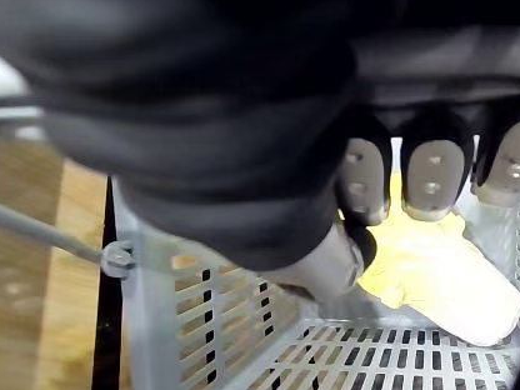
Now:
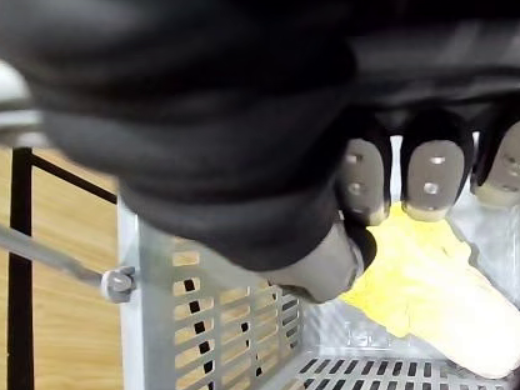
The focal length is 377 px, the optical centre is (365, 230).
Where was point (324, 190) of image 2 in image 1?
on the gripper
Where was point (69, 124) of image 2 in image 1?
on the gripper
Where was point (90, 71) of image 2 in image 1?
on the gripper
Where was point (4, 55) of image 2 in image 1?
on the gripper
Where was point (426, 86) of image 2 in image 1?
on the gripper
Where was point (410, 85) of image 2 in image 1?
on the gripper
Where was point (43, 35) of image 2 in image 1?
on the gripper
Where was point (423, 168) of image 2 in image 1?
on the gripper
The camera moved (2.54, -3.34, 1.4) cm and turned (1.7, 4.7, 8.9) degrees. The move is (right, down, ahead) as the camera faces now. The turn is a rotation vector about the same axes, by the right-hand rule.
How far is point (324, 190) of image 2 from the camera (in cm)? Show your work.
Match in image 1: it moves with the camera, so can't triangulate
Depth ≈ 7.3 cm
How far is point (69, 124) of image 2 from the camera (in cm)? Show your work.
Match in image 1: it moves with the camera, so can't triangulate
Depth ≈ 5.3 cm
